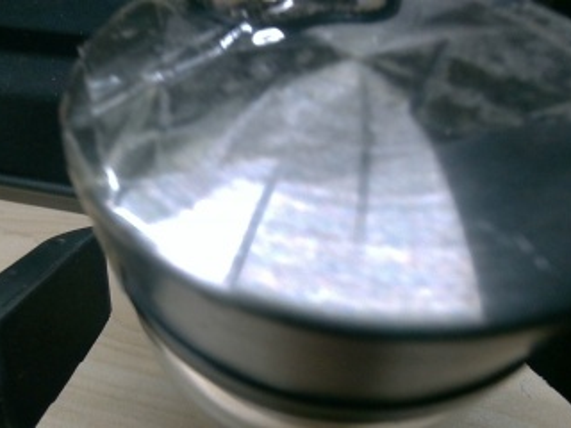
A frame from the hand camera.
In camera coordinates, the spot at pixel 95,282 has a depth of 77 mm.
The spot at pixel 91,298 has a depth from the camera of 76 mm.
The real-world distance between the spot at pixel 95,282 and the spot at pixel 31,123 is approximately 161 mm.
